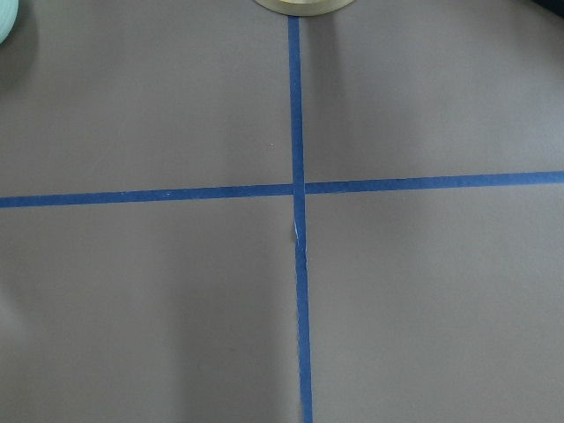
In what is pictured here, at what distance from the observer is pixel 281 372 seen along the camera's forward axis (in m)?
0.350

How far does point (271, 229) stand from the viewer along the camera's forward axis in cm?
35.8

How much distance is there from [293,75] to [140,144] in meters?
0.152

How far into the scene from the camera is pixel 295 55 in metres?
0.366

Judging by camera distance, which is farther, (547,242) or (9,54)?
(9,54)

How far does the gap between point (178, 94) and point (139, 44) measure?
6.2 cm

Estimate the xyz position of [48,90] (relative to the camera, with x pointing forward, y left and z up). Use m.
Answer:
(0.384, 0.221, 0.113)

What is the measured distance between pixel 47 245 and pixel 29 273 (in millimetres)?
31

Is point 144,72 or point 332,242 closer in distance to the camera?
point 332,242

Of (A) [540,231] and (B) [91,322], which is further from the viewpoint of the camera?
(B) [91,322]

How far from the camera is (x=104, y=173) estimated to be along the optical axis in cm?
37.4

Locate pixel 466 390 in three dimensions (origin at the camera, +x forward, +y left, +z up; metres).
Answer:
(0.336, -0.152, -0.150)

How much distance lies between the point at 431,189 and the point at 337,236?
0.090 m

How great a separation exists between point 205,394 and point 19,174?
0.266 m

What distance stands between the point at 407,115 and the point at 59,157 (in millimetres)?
319

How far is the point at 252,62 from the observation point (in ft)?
1.212

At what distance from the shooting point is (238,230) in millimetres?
361

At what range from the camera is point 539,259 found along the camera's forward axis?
1.110 feet

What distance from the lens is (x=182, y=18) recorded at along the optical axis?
1.239 ft

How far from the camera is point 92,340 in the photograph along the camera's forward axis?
36.5cm

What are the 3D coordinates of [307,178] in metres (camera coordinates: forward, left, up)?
(0.359, -0.021, 0.028)
